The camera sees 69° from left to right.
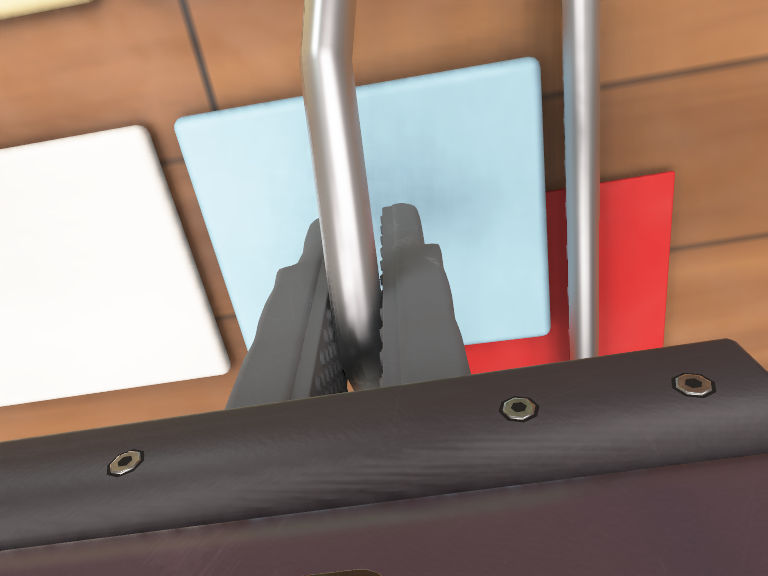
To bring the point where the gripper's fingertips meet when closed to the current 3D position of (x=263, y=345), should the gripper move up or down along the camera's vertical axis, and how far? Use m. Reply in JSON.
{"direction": "down", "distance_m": 0.026}

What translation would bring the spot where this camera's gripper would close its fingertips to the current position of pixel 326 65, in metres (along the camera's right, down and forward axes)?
(-0.007, -0.033, -0.066)

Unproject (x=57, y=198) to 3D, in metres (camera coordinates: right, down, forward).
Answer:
(-0.122, -0.034, 0.210)

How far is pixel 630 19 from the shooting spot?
190 millimetres

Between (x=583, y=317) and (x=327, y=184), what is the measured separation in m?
0.14

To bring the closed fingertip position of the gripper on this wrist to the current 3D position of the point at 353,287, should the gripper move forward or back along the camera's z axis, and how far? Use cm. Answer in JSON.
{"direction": "back", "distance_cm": 6.3}

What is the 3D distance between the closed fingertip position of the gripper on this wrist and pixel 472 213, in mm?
46

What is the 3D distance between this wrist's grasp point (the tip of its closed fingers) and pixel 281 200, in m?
0.04

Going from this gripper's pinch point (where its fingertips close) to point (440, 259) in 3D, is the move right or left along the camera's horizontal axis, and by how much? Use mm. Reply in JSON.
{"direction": "right", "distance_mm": 19}

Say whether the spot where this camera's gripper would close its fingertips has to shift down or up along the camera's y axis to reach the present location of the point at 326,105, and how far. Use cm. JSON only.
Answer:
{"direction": "up", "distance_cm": 2.4}

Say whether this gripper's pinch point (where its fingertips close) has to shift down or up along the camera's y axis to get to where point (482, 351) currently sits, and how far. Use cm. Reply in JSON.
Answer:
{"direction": "down", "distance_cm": 4.3}

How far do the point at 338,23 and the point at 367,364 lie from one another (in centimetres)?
7.4

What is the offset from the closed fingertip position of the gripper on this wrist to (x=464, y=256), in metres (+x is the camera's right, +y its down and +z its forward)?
(0.036, 0.002, 0.031)

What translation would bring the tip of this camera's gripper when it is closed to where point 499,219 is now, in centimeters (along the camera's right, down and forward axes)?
(4.8, -1.1, 2.4)

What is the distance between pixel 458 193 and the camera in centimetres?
20.5

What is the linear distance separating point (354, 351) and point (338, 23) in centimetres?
7.1

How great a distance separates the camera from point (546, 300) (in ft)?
0.74

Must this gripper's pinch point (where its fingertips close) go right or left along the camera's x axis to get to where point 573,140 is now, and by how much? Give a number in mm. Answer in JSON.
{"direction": "right", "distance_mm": 69}

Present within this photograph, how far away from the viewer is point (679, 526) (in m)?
0.05

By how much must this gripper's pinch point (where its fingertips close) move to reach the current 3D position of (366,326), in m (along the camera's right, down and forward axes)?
(0.001, 0.023, -0.062)
